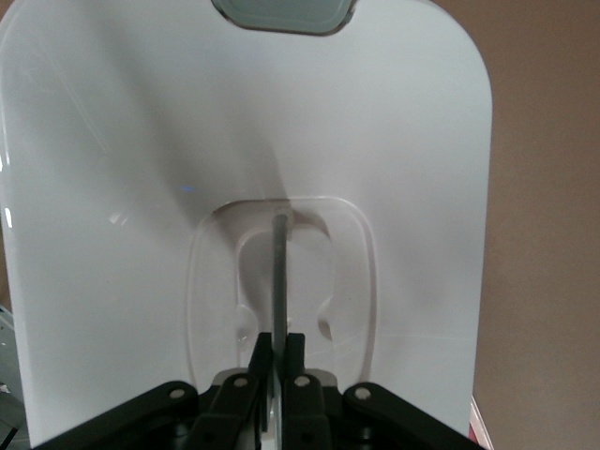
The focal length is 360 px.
(1) Is point 240,78 nearer to the point the photo was taken from than point 457,412?
Solution: yes
(2) Roughly how far is point 577,81 from point 539,40 in the actual scene?
Solution: 5.4 centimetres
(3) Of the two, point 48,33 and point 539,40, which is closest to the camera?
Solution: point 48,33
(4) Using depth, how far is point 90,226 from point 48,33?
Solution: 7.7 centimetres
(5) For this image, determine the depth of point 26,106.
Solution: 14.3 centimetres
(6) Please tell me the depth of point 90,226 as seen from the camera.
Solution: 15.7 centimetres
